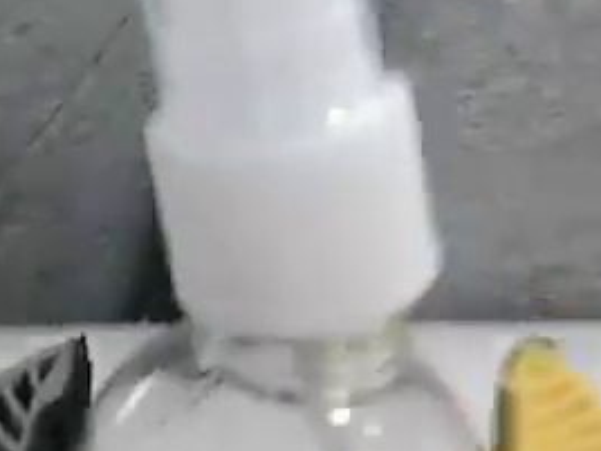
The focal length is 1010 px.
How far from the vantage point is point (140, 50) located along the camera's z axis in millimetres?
267

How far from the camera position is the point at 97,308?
0.998 feet

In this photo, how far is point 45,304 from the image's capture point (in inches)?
11.76

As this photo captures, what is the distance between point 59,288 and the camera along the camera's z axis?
0.30m

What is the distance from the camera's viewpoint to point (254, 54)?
0.09m

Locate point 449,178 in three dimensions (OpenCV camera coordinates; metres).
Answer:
(0.038, -0.012, 0.271)

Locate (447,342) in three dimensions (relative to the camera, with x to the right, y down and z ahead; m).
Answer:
(0.039, 0.031, 0.280)

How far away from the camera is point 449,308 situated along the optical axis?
288 millimetres

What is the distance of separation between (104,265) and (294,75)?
219 mm

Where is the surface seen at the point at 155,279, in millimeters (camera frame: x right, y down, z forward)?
(-44, 17, 307)

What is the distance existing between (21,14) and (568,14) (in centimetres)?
13.9

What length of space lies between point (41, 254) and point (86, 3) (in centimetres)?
7.8

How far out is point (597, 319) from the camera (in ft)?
0.98

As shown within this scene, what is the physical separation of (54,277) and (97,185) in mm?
33

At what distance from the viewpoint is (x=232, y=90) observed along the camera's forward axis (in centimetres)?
8.9

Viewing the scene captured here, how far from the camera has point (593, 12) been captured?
0.26 metres
